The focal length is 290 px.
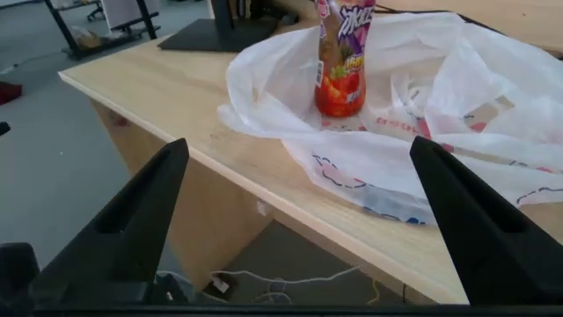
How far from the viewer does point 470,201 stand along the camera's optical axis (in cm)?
8.4

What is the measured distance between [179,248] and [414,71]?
93.4cm

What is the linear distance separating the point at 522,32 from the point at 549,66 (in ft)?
0.89

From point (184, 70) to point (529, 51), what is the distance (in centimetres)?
49.7

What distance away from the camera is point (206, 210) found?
3.394 ft

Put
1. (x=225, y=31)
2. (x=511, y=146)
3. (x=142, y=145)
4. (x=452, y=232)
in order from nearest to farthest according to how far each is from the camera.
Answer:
(x=452, y=232)
(x=511, y=146)
(x=225, y=31)
(x=142, y=145)

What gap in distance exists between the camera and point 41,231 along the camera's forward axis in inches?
56.41

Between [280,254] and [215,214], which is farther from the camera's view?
[280,254]

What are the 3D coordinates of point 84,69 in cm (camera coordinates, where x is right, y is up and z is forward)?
(-40.7, 18.8, 59.5)

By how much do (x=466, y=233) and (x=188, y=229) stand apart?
102.4 cm

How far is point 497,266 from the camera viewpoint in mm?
72

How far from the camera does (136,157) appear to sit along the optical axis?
75.6 cm

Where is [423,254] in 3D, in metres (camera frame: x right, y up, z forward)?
(0.110, -0.074, 0.220)

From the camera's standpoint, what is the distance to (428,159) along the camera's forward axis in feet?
0.35

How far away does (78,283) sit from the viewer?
62 mm

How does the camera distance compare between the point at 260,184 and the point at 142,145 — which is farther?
the point at 142,145

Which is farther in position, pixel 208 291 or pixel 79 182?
pixel 79 182

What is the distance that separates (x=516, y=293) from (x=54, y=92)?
3.33m

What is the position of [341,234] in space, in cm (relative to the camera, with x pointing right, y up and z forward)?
(5.3, -6.5, 24.6)

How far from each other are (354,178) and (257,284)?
1072 millimetres

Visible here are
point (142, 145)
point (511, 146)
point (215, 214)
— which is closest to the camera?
point (511, 146)

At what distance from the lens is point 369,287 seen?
43.59 inches

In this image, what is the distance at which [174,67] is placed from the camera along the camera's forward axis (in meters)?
0.55
